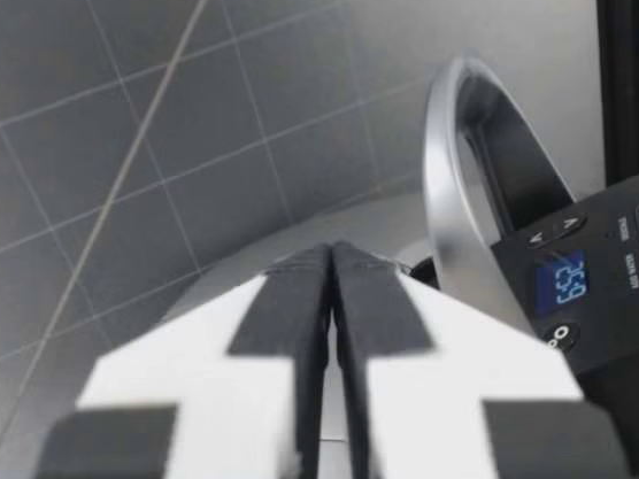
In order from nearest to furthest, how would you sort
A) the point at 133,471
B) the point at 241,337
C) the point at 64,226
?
1. the point at 133,471
2. the point at 241,337
3. the point at 64,226

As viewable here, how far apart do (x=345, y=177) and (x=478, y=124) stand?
141mm

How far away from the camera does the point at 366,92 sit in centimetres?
34.8

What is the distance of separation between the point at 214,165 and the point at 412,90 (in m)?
0.106

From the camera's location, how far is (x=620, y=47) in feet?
1.273

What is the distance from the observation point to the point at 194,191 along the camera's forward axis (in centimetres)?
32.8

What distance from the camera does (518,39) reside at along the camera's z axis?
0.373 metres

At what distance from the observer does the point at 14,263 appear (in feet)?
0.999

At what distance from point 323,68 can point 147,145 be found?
0.283 ft

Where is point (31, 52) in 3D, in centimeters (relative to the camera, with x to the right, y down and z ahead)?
(-10.8, -7.1, 27.7)

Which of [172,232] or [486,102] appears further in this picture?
[172,232]

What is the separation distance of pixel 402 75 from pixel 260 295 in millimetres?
281

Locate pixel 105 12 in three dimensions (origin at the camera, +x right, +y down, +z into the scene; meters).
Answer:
(-0.082, -0.088, 0.282)

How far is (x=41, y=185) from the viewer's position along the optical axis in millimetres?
297

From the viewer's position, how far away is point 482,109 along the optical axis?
0.224 metres

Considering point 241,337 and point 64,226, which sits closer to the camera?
point 241,337

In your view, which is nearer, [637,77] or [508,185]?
[508,185]

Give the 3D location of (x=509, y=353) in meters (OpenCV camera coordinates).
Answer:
(0.018, 0.011, 0.071)

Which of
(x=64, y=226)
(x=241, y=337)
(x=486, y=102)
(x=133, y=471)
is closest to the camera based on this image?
(x=133, y=471)

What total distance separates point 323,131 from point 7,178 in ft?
0.456

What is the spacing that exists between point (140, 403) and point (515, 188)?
19.9cm

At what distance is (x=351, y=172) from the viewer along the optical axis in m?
0.366

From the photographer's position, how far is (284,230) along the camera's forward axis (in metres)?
0.343
